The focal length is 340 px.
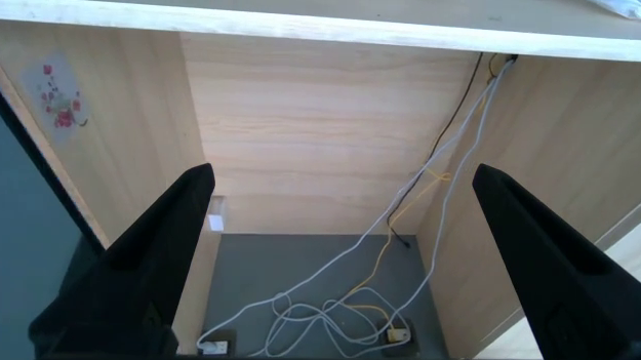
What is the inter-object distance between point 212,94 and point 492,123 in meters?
0.725

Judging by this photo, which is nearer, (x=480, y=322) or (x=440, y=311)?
(x=480, y=322)

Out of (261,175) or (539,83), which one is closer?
(539,83)

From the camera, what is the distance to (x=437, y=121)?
39.06 inches

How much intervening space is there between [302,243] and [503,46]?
110.0cm

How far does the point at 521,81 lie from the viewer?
797mm

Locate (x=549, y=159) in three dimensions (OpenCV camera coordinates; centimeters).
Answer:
(47.6, -4.2, 71.3)

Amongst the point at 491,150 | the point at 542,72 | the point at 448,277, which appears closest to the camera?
the point at 542,72

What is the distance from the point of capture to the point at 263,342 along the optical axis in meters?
1.063

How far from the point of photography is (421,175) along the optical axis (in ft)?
3.709

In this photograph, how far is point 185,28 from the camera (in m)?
0.261

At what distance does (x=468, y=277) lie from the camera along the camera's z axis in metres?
0.986

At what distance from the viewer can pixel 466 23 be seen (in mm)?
273

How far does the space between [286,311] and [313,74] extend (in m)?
0.753

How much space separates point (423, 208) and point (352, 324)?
0.476 m

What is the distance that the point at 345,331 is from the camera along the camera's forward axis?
1.101m

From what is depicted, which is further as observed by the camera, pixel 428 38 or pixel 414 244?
pixel 414 244

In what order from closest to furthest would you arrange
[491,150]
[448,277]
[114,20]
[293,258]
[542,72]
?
[114,20] → [542,72] → [491,150] → [448,277] → [293,258]

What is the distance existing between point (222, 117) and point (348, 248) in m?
0.671

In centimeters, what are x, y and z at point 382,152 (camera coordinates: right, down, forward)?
(19.0, -8.3, 106.3)

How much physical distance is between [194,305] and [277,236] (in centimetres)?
40.5

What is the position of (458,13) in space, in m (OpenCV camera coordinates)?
(0.116, -0.138, 0.289)

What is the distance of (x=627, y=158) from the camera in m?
0.562
